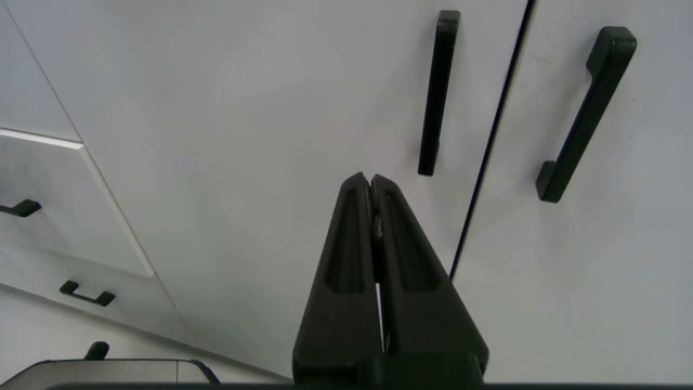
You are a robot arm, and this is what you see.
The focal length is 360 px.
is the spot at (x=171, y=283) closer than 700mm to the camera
yes
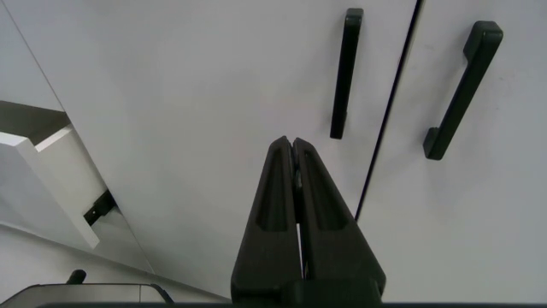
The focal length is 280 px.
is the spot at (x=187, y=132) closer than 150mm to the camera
no
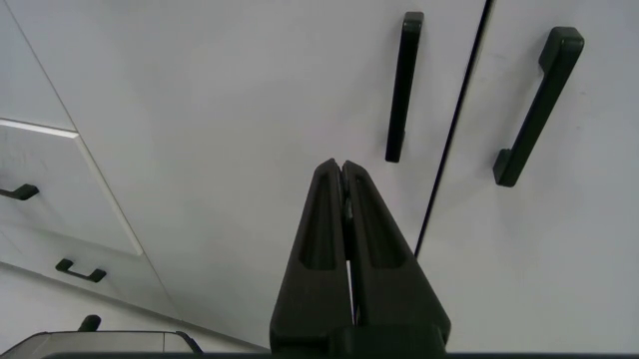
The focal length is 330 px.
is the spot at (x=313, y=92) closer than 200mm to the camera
no
